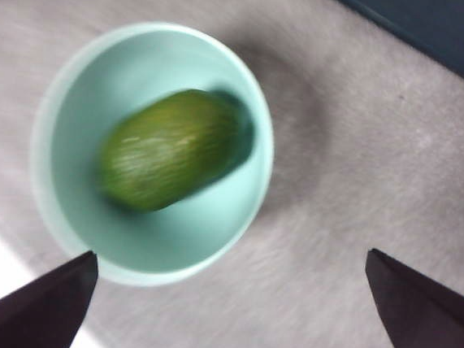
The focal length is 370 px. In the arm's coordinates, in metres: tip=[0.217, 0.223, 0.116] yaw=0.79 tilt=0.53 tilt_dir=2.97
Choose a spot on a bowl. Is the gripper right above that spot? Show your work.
Bowl: at (137, 64)
Spot straight below the gripper: (283, 234)
Error right in the image ≈ -0.072 m
Error up in the image ≈ 0.092 m
Image right, in the arm's axes = (cos(yaw), sin(yaw)) = (cos(0.79), sin(0.79)) = (0.704, 0.710)
Image up, in the arm's axes = (-sin(yaw), cos(yaw)) = (-0.710, 0.704)
Move = error right × image right + error up × image up = -0.072 × (0.704, 0.710) + 0.092 × (-0.710, 0.704) = (-0.116, 0.014) m
Target = tip + move = (0.217, 0.223) + (-0.116, 0.014) = (0.101, 0.237) m
Length of the move = √((-0.116)² + 0.014²) = 0.117 m
Lined up (within 0.02 m)? 0.117 ≥ 0.02, so no
